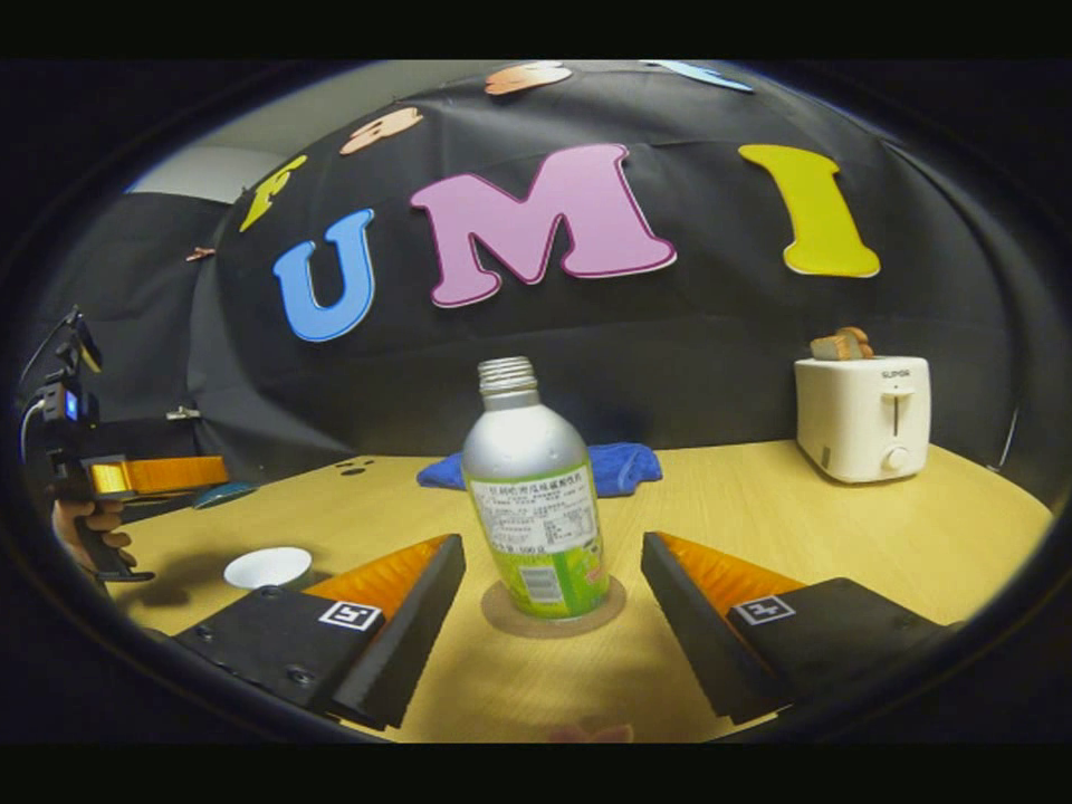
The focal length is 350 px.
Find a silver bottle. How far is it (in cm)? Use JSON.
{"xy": [537, 501], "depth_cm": 17.8}
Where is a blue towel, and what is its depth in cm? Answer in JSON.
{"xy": [619, 462], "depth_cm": 45.4}
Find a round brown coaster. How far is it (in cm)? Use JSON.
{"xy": [603, 612], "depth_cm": 20.9}
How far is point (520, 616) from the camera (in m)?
0.217
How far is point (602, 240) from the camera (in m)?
0.417
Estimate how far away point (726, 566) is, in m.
0.107
